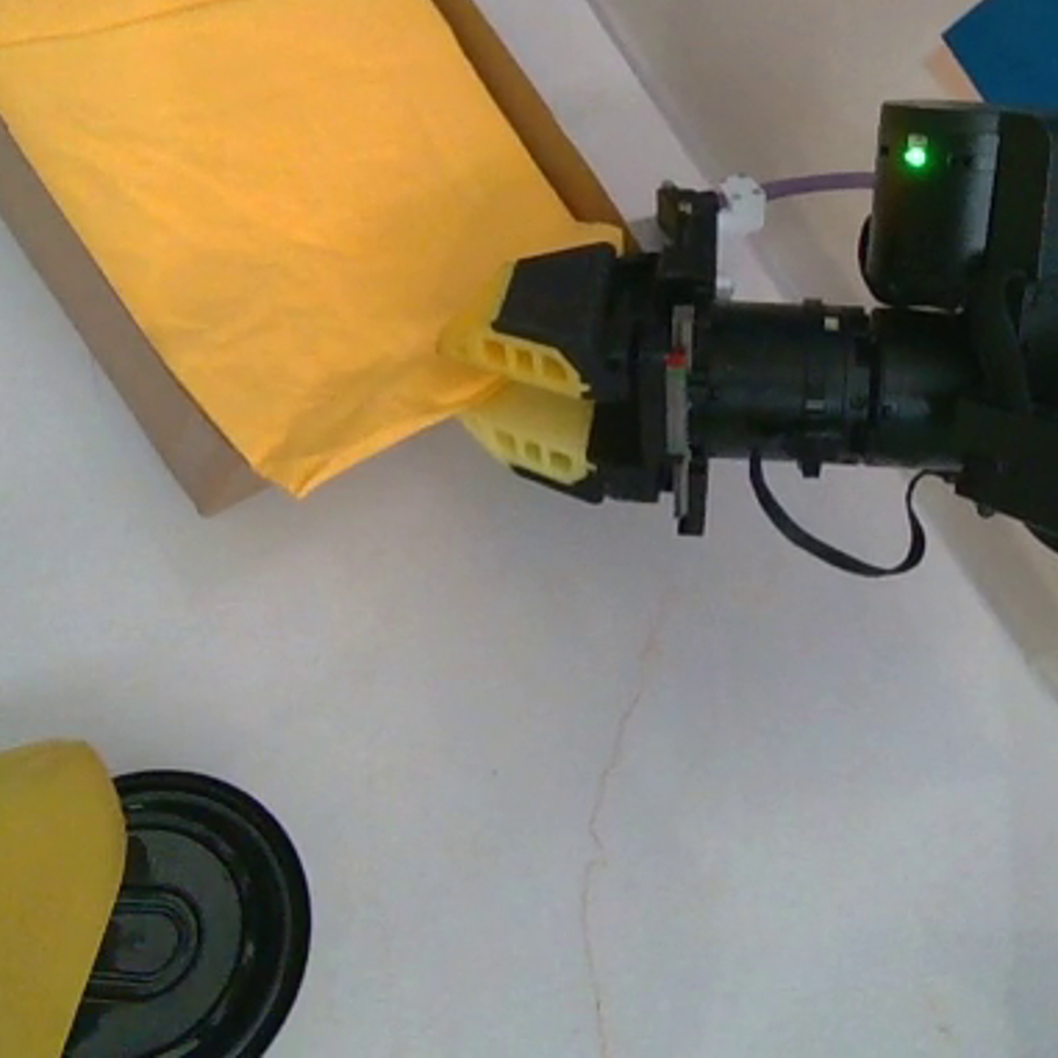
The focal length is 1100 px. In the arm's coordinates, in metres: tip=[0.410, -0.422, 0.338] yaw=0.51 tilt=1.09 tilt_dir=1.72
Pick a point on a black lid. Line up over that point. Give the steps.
Black lid: pixel (206, 939)
Spot straight below the gripper: (81, 960)
Offset right in the image ≈ 0.028 m
Offset up in the image ≈ 0.005 m
Image right, in the arm's axes = (cos(yaw), sin(yaw)) = (cos(0.51), sin(0.51)) = (0.873, 0.488)
Image up, in the arm's axes = (-sin(yaw), cos(yaw)) = (-0.488, 0.873)
Move = offset right * image right + offset up * image up = 0.028 * (0.873, 0.488) + 0.005 * (-0.488, 0.873) = (0.022, 0.018) m
Target = tip + move = (0.410, -0.422) + (0.022, 0.018) = (0.432, -0.404) m
Length of the move = sqrt(0.022^2 + 0.018^2) = 0.028 m
Lined up already (within 0.02 m)? 0.028 >= 0.02, so no
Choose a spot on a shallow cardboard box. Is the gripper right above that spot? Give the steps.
Shallow cardboard box: pixel (212, 473)
Spot straight below the gripper: (81, 960)
Offset right in the image ≈ 0.003 m
Offset up in the image ≈ 0.149 m
Image right, in the arm's axes = (cos(yaw), sin(yaw)) = (cos(0.51), sin(0.51)) = (0.873, 0.488)
Image up, in the arm's axes = (-sin(yaw), cos(yaw)) = (-0.488, 0.873)
Move = offset right * image right + offset up * image up = 0.003 * (0.873, 0.488) + 0.149 * (-0.488, 0.873) = (-0.070, 0.132) m
Target = tip + move = (0.410, -0.422) + (-0.070, 0.132) = (0.340, -0.290) m
Length of the move = sqrt((-0.070)^2 + 0.132^2) = 0.149 m
Lined up (within 0.02 m)? 0.149 >= 0.02, so no
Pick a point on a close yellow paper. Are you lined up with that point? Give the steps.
Close yellow paper: pixel (281, 156)
Spot straight below the gripper: (81, 960)
Offset right in the image ≈ 0.001 m
Offset up in the image ≈ 0.276 m
Image right, in the arm's axes = (cos(yaw), sin(yaw)) = (cos(0.51), sin(0.51)) = (0.873, 0.488)
Image up, in the arm's axes = (-sin(yaw), cos(yaw)) = (-0.488, 0.873)
Move = offset right * image right + offset up * image up = 0.001 * (0.873, 0.488) + 0.276 * (-0.488, 0.873) = (-0.134, 0.241) m
Target = tip + move = (0.410, -0.422) + (-0.134, 0.241) = (0.276, -0.181) m
Length of the move = sqrt((-0.134)^2 + 0.241^2) = 0.276 m
Lined up (within 0.02 m)? 0.276 >= 0.02, so no
